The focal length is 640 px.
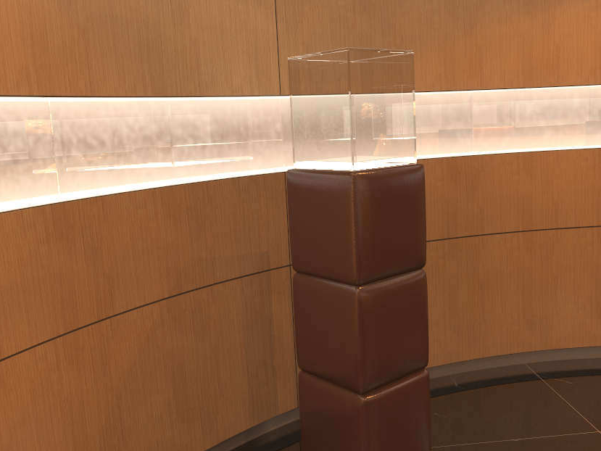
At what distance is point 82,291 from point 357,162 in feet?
4.05

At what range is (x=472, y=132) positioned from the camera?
3.99 meters

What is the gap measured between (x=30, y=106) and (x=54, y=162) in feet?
0.74

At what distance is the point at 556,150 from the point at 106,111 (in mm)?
2832

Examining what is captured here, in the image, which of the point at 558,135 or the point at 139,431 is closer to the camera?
the point at 139,431

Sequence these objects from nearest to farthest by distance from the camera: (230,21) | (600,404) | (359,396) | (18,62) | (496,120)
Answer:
(18,62) < (359,396) < (230,21) < (600,404) < (496,120)

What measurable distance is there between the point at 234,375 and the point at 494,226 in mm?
1928

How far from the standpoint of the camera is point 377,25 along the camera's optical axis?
12.0 ft

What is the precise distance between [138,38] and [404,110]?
47.2 inches

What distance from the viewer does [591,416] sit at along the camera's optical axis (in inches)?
140

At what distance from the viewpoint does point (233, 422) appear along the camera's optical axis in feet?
11.1

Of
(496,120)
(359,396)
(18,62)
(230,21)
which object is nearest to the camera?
(18,62)

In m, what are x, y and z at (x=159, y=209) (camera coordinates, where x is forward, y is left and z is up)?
(2.94, 0.64, 0.07)

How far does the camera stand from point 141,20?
9.19 feet

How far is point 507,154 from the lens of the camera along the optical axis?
406 centimetres

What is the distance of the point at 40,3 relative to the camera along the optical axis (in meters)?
2.41

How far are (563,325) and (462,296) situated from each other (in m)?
0.77

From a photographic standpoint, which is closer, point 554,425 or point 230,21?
point 230,21

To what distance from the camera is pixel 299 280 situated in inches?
118

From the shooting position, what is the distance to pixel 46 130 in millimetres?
2457

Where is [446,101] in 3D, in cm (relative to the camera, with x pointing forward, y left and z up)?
(391, -90, 76)

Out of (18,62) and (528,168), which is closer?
(18,62)

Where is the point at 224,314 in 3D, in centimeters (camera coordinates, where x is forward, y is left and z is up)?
(328, 39, -45)
